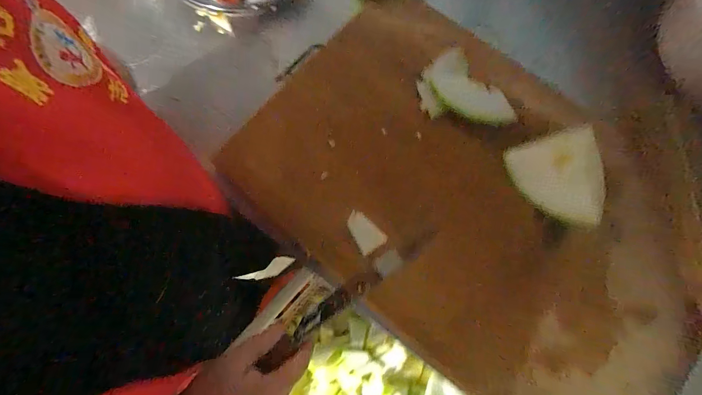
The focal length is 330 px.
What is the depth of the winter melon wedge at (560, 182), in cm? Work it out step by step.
Endpoints: (585, 124), (585, 227)
Real size ≈ 13.4 cm
Size in pixels = 227 - 124 = 103 px
Distance = focal length · real size / size in pixels = 330 · 13.4 / 103 = 42.9 cm
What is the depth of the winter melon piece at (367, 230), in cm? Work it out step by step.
Endpoints: (351, 211), (378, 248)
Real size ≈ 6.4 cm
Size in pixels = √((378 - 351)² + (248 - 211)²) = 46 px
Distance = focal length · real size / size in pixels = 330 · 6.4 / 46 = 45.9 cm
